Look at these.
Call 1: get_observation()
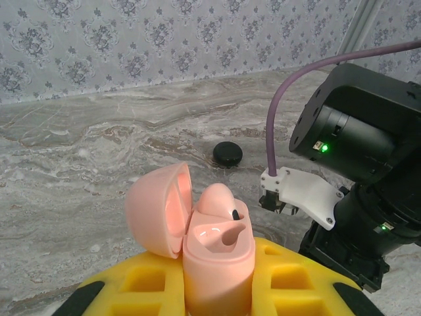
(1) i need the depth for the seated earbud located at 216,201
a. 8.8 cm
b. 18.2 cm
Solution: a
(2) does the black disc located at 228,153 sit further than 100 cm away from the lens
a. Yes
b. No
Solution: b
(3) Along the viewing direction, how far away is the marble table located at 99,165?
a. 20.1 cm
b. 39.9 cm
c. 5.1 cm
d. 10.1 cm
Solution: b
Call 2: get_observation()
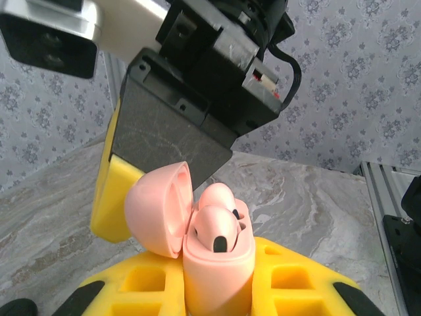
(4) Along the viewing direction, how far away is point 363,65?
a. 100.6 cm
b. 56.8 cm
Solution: b
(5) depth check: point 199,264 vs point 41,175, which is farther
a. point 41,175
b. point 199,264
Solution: a
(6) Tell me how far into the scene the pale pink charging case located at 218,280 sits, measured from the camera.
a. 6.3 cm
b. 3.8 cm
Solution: a
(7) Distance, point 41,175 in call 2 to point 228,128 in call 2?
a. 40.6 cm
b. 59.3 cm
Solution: b
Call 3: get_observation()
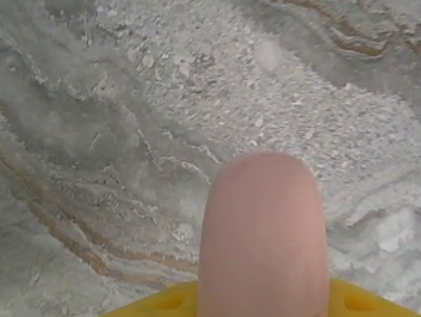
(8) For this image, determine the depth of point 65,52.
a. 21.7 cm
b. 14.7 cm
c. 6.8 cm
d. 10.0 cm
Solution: b
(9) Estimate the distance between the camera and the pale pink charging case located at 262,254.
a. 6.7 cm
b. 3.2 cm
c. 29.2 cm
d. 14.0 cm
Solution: a
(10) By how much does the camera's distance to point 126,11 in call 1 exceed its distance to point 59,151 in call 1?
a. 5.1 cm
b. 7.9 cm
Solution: b
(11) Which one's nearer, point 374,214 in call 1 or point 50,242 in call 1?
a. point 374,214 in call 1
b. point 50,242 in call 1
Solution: a
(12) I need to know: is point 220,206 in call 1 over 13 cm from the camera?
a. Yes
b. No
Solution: b
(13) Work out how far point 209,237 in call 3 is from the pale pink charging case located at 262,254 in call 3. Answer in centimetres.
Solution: 0.9 cm.
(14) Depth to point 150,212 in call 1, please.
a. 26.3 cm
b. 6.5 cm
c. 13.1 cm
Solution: b
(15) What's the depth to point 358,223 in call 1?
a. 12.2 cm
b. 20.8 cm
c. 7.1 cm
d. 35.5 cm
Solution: b
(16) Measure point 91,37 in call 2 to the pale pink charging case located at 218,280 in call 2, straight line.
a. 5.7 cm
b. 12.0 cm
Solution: b
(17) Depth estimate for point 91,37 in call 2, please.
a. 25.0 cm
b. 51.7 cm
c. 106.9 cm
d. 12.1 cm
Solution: d
